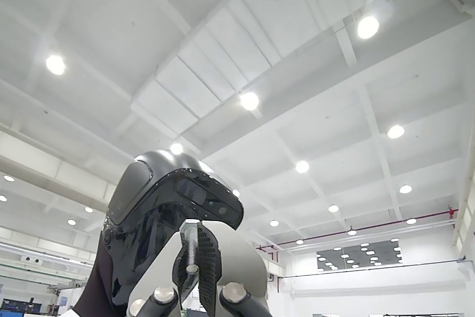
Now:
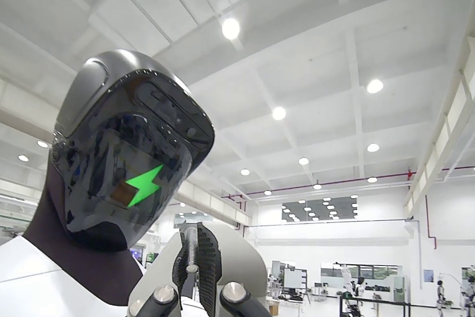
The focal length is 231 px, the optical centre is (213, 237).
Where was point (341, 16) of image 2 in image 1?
[351, 77]
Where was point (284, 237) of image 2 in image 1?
[323, 287]
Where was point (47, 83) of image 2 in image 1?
[97, 160]
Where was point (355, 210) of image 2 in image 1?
[398, 254]
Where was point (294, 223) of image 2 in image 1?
[331, 272]
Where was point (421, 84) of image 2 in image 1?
[444, 123]
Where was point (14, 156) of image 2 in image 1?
[63, 221]
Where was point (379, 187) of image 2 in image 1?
[421, 228]
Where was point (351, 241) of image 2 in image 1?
[399, 289]
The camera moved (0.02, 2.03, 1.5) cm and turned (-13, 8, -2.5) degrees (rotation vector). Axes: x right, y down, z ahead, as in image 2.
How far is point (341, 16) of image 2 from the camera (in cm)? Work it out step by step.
Match in image 1: (351, 77)
Lens distortion: too large to triangulate
Depth ≈ 265.1 cm
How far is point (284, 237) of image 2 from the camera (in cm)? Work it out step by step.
Match in image 1: (323, 287)
Lens distortion: small
Without the rotation = (323, 287) rotated by (13, -8, 2.5) degrees = (283, 236)
Disparity in x = 283 − 284 = -1 px, too small to triangulate
Depth ≈ 697.1 cm
